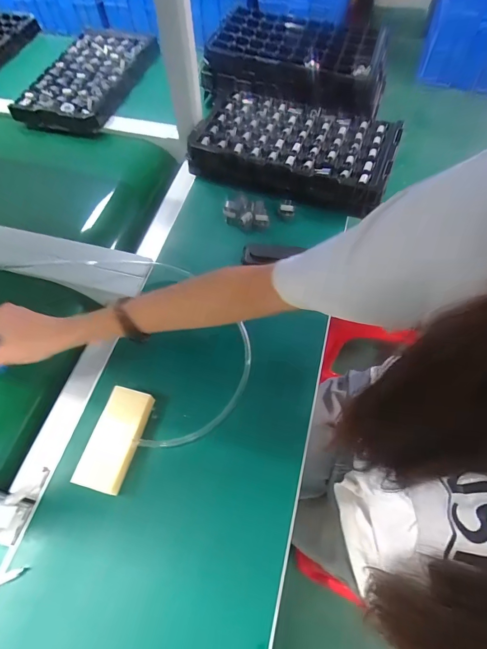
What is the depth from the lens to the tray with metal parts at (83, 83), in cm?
84.0
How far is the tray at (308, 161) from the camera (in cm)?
68.2
